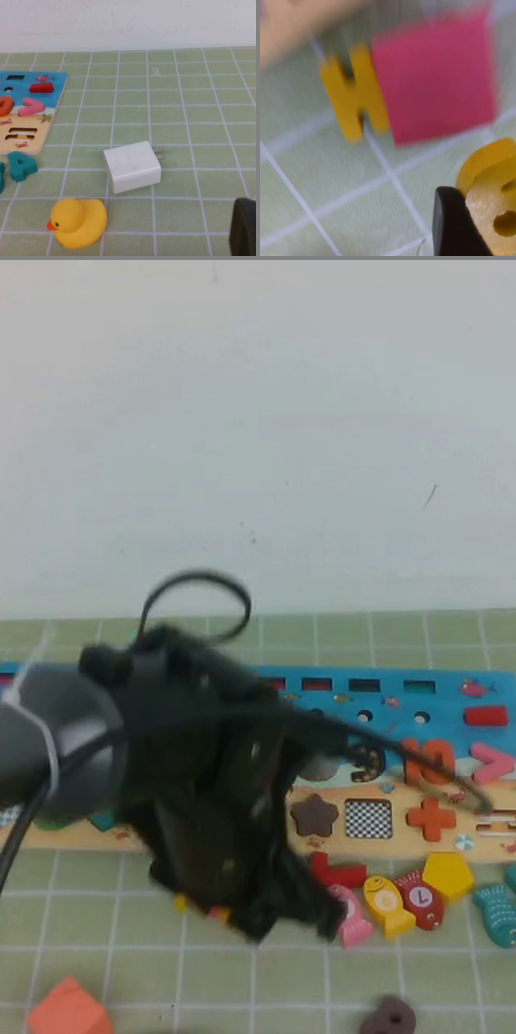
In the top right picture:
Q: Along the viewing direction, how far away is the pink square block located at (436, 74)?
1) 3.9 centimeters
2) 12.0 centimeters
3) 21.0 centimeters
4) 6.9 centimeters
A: 2
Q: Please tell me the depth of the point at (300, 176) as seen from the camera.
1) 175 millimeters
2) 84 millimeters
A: 1
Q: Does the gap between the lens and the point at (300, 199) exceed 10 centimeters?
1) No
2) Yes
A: 2
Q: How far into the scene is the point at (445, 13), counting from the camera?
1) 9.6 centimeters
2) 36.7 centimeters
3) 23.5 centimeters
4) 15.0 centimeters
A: 4
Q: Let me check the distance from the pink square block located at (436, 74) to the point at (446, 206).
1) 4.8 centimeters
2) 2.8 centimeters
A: 1
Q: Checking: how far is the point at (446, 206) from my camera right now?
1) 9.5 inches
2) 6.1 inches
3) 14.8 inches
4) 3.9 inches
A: 4
